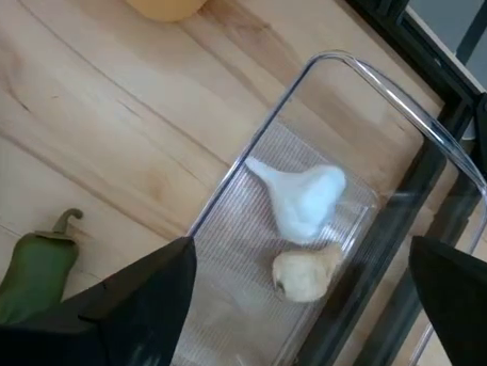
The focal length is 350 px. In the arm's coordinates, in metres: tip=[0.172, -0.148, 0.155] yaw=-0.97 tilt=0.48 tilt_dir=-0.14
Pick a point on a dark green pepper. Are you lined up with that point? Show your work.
Dark green pepper: pixel (34, 279)
Spot straight below the gripper: (216, 217)
Error right in the image ≈ -0.111 m
Error up in the image ≈ -0.032 m
Image right, in the arm's axes = (cos(yaw), sin(yaw)) = (cos(-0.97), sin(-0.97)) = (0.565, -0.825)
Image up, in the arm's axes = (-sin(yaw), cos(yaw)) = (0.825, 0.565)
Move = error right × image right + error up × image up = -0.111 × (0.565, -0.825) + (-0.032) × (0.825, 0.565) = (-0.089, 0.073) m
Goal = tip + move = (0.172, -0.148) + (-0.089, 0.073) = (0.083, -0.075) m
Distance to move = √((-0.089)² + 0.073²) = 0.115 m
Lined up (within 0.02 m)? 0.115 ≥ 0.02, so no
